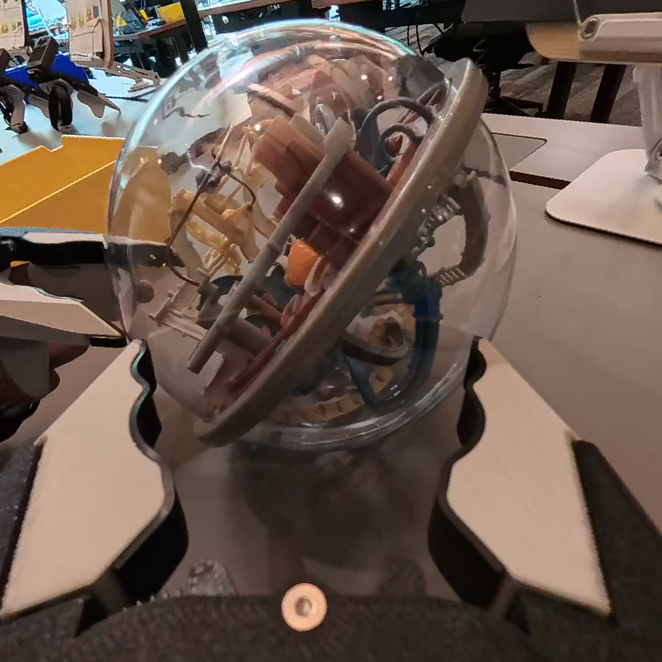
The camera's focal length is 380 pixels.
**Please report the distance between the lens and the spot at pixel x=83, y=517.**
~63 mm.

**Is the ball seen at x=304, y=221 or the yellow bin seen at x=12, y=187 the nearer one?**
The ball.

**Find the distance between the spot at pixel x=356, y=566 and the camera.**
~185 mm.

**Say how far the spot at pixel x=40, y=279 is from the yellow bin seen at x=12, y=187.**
~392 mm.

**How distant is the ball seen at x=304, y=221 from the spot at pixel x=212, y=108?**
~50 mm.

